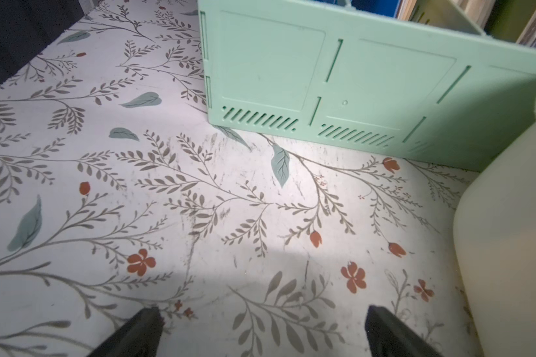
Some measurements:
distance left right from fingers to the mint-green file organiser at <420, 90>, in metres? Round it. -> Right by 0.11 m.
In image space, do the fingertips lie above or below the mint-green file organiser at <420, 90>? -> Below.
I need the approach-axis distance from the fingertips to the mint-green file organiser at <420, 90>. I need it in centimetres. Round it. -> 10 cm.
